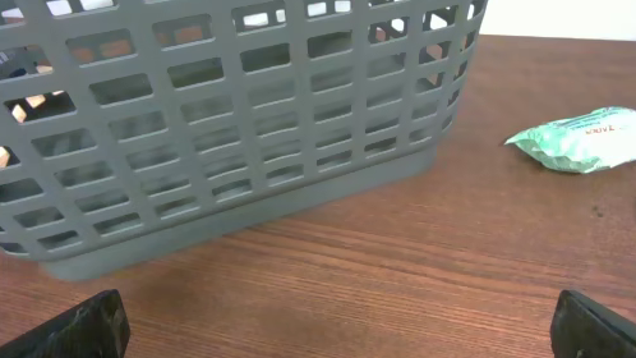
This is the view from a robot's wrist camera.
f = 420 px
Q: Depth of the spot at (585,123) minus depth of the spot at (333,279) in m?
A: 0.04 m more distance.
Q: Please give distance of the spot at (585,123) from the green wipes packet at (597,138). Measure in m.
A: About 0.02 m, straight-line.
Q: Work out how far the spot at (526,264) is from the camera's viewpoint. Measure in m.
A: The spot at (526,264) sits about 0.28 m away.
Q: Camera distance of the green wipes packet at (597,138) in m?
A: About 0.31 m.
Q: I need the depth offset of the spot at (563,212) relative to the spot at (400,303), please. Measure in m.
A: 0.04 m behind.
Q: What is the depth value of the spot at (427,307) in m?
A: Looks like 0.26 m.
